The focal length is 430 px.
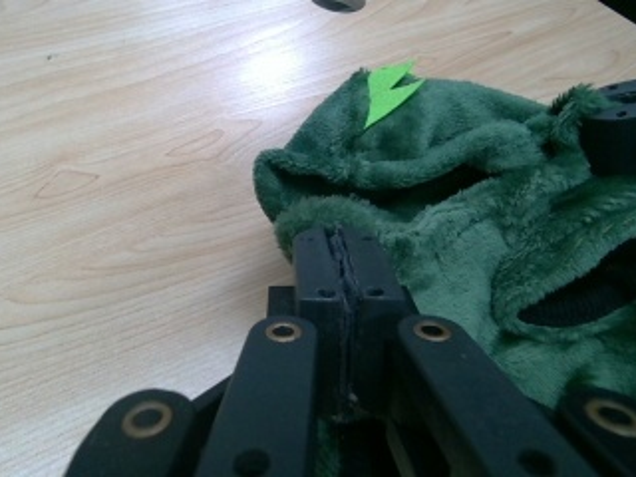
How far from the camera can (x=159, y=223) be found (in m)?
0.210

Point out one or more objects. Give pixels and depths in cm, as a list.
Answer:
- bright green tag (386, 92): 16.3 cm

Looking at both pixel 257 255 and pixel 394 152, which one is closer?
pixel 394 152

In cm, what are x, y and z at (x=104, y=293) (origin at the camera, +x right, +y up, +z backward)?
(-9.5, -2.4, -18.5)

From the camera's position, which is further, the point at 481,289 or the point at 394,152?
the point at 394,152

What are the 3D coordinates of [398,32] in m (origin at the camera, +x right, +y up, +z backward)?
(0.062, 0.161, -0.340)

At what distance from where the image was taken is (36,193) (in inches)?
8.12

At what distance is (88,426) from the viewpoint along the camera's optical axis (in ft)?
0.515

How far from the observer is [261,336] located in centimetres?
7.0

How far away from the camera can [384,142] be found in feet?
0.520

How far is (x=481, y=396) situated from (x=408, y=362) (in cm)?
1.2

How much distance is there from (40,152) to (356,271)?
213mm

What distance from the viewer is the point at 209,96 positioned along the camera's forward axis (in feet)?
0.870

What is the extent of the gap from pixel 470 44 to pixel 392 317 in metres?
0.336

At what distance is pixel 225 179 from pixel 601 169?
0.547 feet

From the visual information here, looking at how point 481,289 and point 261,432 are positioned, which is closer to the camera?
point 261,432

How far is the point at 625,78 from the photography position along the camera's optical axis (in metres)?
0.359

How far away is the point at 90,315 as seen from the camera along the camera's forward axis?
0.588 feet
